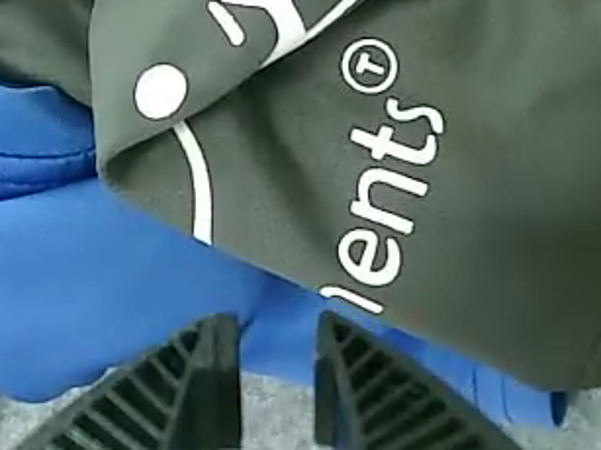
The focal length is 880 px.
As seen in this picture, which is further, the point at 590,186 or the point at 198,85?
the point at 590,186

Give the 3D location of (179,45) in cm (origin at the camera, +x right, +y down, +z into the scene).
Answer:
(-2.3, -3.4, 16.8)

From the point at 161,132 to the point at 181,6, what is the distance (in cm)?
2.5

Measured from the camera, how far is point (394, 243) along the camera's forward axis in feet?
0.607

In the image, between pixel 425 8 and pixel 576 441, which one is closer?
pixel 425 8

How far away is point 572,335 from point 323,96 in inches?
2.90

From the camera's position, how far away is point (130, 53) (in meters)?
0.171

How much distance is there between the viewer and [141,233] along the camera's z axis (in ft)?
0.616

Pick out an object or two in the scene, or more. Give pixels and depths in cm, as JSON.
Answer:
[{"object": "dark olive shirt", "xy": [449, 110], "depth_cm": 19.1}]

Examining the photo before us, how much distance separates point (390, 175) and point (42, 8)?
0.274ft

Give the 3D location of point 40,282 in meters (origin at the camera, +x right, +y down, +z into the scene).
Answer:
(-0.055, 0.012, 0.187)

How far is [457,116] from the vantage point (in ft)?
0.624

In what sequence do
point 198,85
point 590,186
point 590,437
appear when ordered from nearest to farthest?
point 198,85 → point 590,186 → point 590,437

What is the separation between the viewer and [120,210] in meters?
0.187

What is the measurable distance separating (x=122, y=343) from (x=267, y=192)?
47mm

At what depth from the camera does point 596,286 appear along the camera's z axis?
18.9 centimetres

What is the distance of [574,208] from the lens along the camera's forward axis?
188 mm

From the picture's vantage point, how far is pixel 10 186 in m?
0.189
